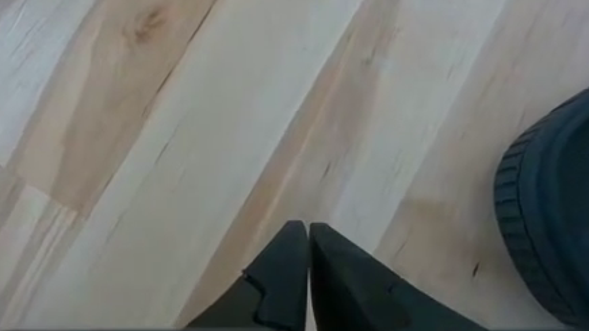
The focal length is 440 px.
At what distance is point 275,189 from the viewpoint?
0.159 meters

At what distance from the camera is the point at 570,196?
0.480 ft

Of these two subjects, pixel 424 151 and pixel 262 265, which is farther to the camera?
pixel 424 151

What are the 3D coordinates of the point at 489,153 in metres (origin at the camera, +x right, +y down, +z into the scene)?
(0.075, -0.005, 0.174)

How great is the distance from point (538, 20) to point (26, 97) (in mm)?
200

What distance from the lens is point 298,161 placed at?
6.36 inches

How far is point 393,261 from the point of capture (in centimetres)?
16.3

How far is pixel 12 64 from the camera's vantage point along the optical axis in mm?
149

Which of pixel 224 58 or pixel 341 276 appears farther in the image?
pixel 224 58

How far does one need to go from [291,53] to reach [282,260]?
0.339 ft

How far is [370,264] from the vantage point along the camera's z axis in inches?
3.23

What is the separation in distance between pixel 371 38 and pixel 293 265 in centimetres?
11.8

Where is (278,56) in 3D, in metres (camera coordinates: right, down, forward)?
(-0.006, -0.041, 0.165)

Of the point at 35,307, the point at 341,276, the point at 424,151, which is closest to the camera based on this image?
the point at 341,276

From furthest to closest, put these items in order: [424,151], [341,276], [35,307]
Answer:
[424,151] > [35,307] > [341,276]

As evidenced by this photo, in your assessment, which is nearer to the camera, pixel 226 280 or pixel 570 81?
pixel 226 280

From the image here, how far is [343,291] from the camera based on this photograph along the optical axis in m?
0.073

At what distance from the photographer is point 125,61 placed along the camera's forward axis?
156 millimetres

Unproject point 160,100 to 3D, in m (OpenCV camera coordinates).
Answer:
(-0.049, -0.024, 0.156)

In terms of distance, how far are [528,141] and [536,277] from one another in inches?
1.81

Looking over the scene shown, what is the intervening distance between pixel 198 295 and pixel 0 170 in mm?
81

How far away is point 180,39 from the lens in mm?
160

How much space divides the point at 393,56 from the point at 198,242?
4.01 inches
